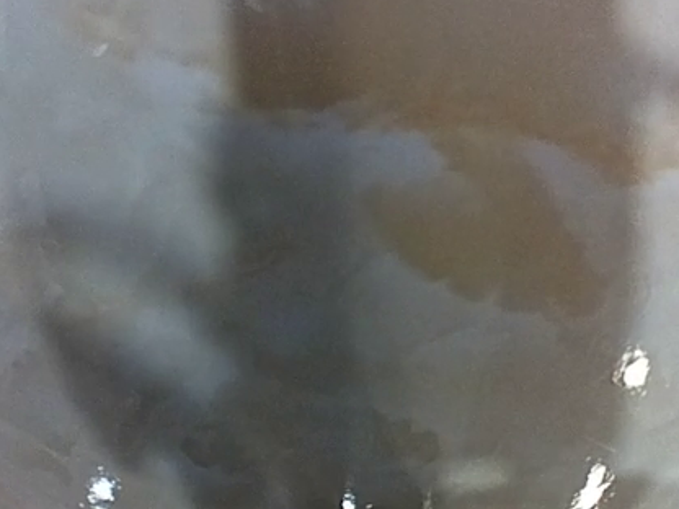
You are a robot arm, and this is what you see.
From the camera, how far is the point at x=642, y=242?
Approximately 5.6 cm
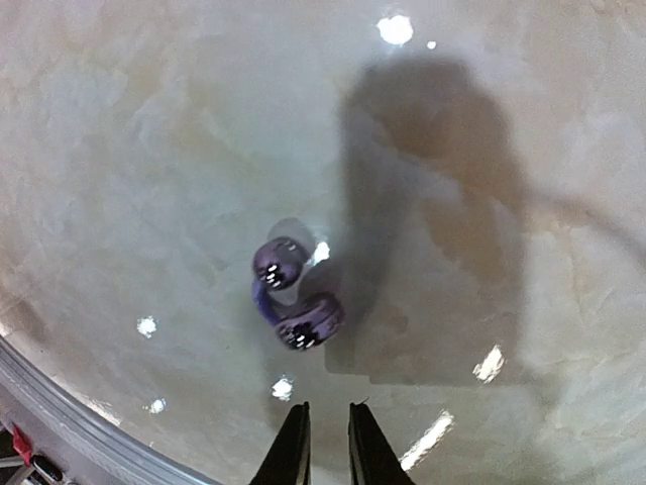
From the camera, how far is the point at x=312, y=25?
Approximately 6.7 cm
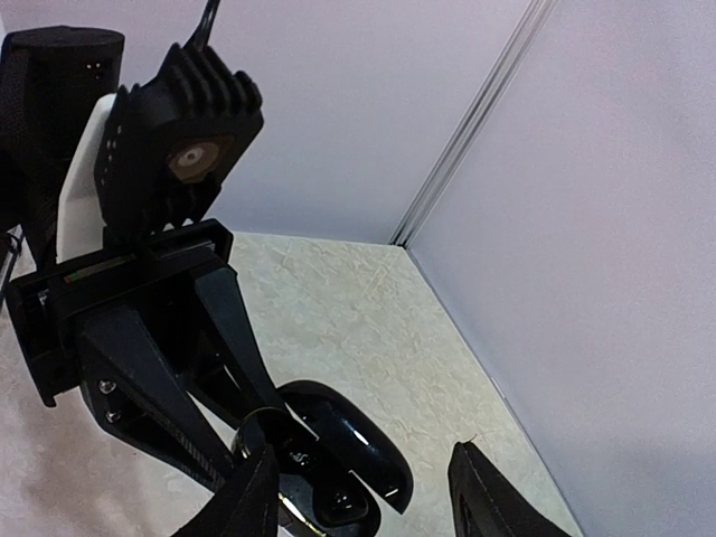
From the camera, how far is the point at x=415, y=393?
Approximately 51.7 cm
